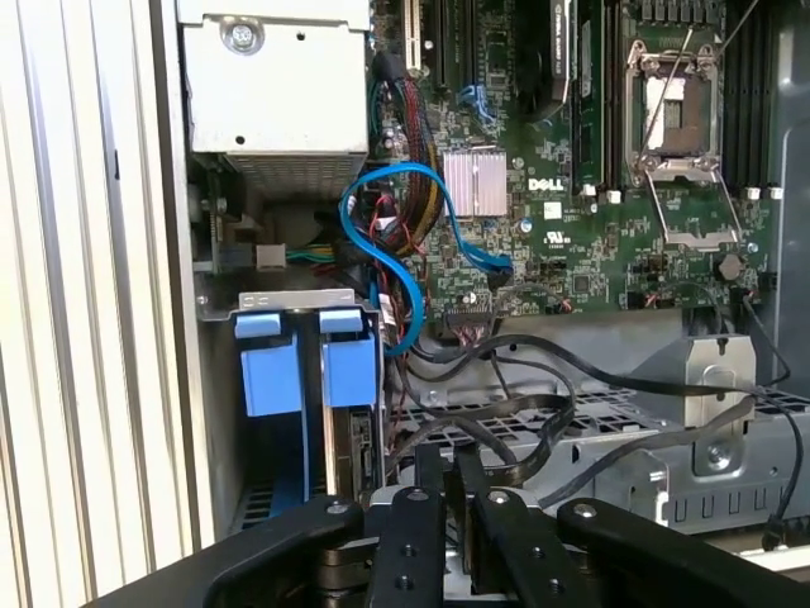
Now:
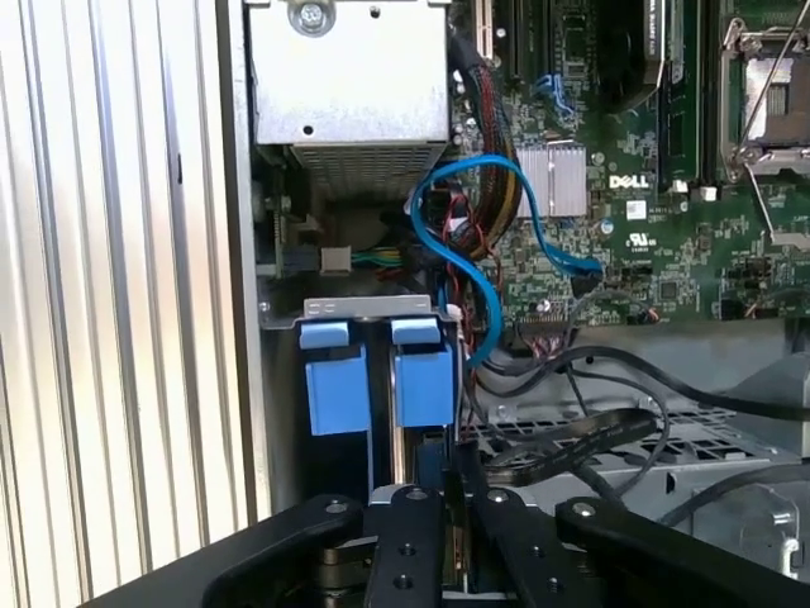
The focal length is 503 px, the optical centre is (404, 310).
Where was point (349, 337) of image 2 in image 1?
[281, 327]
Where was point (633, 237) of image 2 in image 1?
[550, 235]
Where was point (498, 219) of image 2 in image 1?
[423, 219]
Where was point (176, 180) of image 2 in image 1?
[113, 177]
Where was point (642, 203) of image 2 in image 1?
[557, 204]
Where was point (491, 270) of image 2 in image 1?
[421, 265]
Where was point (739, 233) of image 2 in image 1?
[642, 232]
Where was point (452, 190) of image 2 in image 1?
[382, 191]
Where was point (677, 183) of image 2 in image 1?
[587, 186]
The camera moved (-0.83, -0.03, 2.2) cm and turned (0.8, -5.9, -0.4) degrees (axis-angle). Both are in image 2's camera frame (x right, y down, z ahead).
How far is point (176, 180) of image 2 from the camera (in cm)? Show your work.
Same point in image 1: (113, 177)
Lens distortion: small
Without the rotation = (113, 177) rotated by (-0.8, 5.9, 0.4) degrees = (180, 189)
Parallax in y = 189 - 180 = 9 px, too small to triangulate
Depth by eye ~ 31.0 cm
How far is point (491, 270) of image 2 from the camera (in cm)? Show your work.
Same point in image 1: (421, 265)
Lens distortion: small
Without the rotation = (421, 265) rotated by (-0.8, 5.9, 0.4) degrees = (473, 272)
Parallax in x = 473 - 491 = -18 px
Pixels from centre = 473 - 404 = 69 px
Depth = (focal length * move right - pixels from centre * move ahead) / parallax = (503 * (-0.83) - 69 * 2.2) / (-18) = (-417.49 - 151.8) / (-18) = -569.29 / (-18) = 31.6 cm
